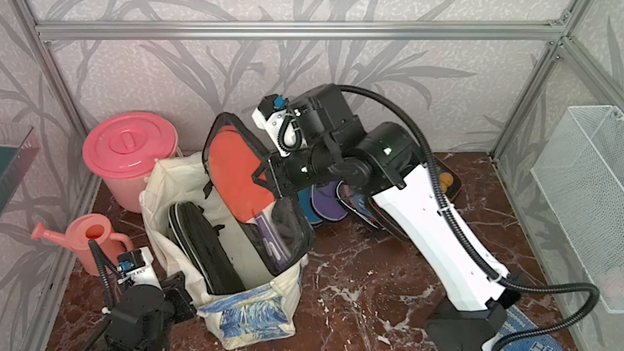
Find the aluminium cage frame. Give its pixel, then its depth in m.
(86, 164), 0.966 m
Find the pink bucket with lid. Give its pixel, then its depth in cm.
(114, 146), 98.9 cm
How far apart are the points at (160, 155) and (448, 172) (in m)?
0.748
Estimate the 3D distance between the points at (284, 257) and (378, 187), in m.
0.264
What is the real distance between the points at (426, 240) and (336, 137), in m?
0.163
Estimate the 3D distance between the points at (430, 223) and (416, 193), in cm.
3.7
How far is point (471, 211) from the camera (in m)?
1.105
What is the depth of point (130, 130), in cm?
100.9
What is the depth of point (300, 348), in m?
0.878
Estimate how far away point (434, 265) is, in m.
0.520
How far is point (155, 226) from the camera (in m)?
0.856
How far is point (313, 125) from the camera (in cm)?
53.9
